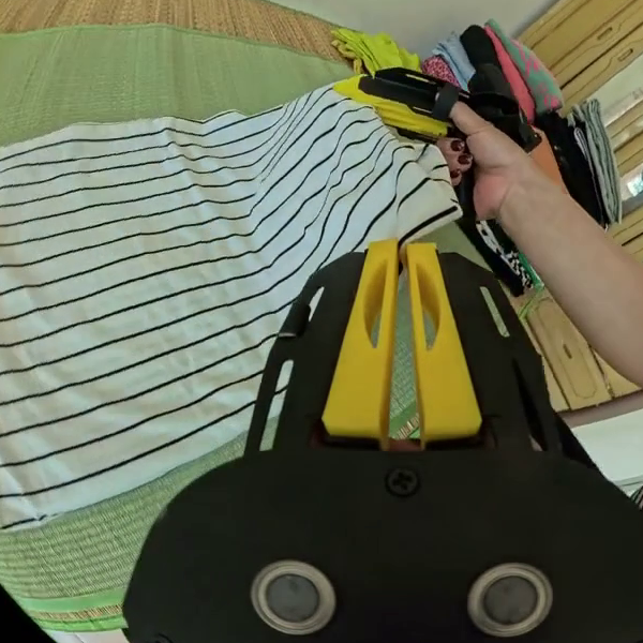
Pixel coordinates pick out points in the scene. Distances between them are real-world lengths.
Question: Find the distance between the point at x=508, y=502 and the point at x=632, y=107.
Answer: 199.0 centimetres.

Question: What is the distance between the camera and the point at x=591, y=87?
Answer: 81.8 centimetres.

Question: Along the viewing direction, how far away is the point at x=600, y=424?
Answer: 138.3 centimetres.

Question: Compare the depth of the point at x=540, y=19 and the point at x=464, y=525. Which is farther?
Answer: The point at x=540, y=19.

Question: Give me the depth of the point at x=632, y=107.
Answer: 70.7 centimetres.

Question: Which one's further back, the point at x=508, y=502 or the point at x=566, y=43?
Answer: The point at x=566, y=43.

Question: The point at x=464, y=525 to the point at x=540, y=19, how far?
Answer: 223.9 centimetres.

